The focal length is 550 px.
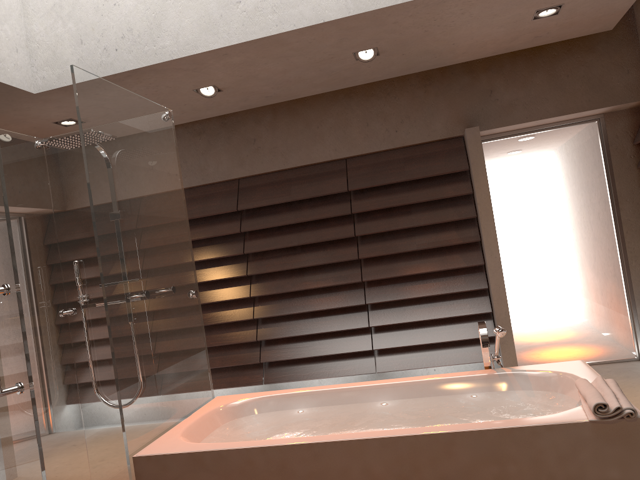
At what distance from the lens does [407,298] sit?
448 centimetres

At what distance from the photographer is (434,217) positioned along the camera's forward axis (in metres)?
4.45

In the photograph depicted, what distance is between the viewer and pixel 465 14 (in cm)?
328

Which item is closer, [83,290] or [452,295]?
[83,290]

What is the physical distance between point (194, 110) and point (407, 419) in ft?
9.68

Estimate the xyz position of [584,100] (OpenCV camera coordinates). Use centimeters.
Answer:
(203, -107, 425)

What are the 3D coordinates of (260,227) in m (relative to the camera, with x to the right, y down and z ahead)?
(-0.51, -0.11, 4.74)

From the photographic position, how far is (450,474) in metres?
2.06

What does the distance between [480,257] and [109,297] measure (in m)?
2.95

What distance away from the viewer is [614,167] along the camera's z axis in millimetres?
4440

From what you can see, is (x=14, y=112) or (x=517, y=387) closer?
(x=517, y=387)

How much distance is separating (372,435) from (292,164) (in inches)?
118

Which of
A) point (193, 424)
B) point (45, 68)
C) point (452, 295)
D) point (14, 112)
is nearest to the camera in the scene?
point (193, 424)

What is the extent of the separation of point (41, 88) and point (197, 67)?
0.99 m

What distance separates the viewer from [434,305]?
4.48 m

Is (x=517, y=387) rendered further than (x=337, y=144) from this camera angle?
No

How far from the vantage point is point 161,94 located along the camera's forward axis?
3882 mm

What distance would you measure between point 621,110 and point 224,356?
3.87m

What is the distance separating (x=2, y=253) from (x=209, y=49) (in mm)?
1732

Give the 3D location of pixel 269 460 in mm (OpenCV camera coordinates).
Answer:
(-201, 882, 2219)

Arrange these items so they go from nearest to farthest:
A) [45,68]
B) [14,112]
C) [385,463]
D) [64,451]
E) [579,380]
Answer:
[385,463], [579,380], [64,451], [45,68], [14,112]

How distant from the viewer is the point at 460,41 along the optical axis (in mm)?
3738

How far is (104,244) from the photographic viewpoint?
242 centimetres
